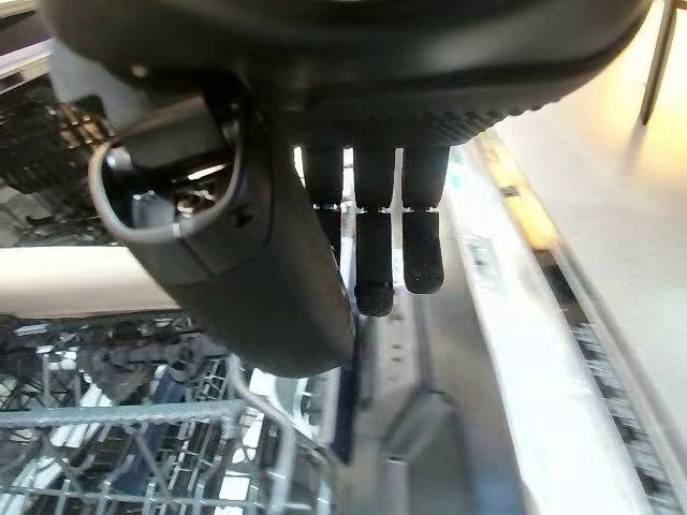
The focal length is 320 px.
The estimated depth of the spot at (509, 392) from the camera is 0.149 m.
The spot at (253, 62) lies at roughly 0.044 m from the camera.
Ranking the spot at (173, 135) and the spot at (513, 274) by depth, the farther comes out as the spot at (513, 274).
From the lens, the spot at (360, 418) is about 0.192 m away.
